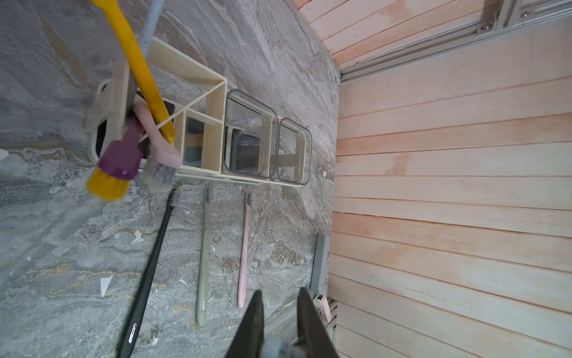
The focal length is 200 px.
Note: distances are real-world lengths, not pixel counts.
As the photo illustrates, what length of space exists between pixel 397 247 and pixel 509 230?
0.232 meters

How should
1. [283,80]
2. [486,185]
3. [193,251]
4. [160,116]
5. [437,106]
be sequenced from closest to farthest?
[160,116]
[193,251]
[283,80]
[486,185]
[437,106]

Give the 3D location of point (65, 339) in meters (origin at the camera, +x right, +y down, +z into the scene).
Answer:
(-0.197, 0.133, 0.182)

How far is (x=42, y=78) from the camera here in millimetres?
168

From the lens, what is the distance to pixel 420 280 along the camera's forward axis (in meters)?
0.540

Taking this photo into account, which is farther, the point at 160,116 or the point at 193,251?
the point at 193,251

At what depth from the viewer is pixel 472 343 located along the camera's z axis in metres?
0.474

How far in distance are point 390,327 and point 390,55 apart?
2.426 ft

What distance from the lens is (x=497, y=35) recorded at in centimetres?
46.8

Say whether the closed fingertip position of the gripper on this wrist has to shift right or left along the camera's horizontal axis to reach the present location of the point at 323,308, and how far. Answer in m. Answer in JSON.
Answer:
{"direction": "right", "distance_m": 0.112}

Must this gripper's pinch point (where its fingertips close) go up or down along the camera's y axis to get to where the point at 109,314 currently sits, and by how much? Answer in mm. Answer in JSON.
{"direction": "down", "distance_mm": 76}

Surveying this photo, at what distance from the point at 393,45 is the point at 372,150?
277 mm

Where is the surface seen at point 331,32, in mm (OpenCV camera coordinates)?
(133, -371, 527)

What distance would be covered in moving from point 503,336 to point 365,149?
0.515 m

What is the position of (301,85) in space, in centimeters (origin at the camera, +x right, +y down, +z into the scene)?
(4.8, -21.4, 46.9)

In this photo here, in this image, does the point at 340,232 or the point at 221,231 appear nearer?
the point at 221,231

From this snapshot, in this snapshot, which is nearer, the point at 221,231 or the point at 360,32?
the point at 221,231

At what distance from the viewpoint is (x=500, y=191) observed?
460 millimetres

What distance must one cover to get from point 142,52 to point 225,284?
0.297 metres

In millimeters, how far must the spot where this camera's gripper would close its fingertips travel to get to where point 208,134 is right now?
138

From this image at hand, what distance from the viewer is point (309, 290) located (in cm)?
52.0

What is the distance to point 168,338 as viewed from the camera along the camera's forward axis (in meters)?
0.251

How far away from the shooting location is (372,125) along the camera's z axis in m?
0.633

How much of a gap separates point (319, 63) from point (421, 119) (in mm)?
319

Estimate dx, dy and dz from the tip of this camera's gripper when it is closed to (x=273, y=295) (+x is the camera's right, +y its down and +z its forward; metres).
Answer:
(-0.015, 0.163, 0.314)

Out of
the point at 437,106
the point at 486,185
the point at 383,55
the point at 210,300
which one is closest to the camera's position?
the point at 210,300

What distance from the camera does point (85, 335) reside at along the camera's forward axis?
0.630 feet
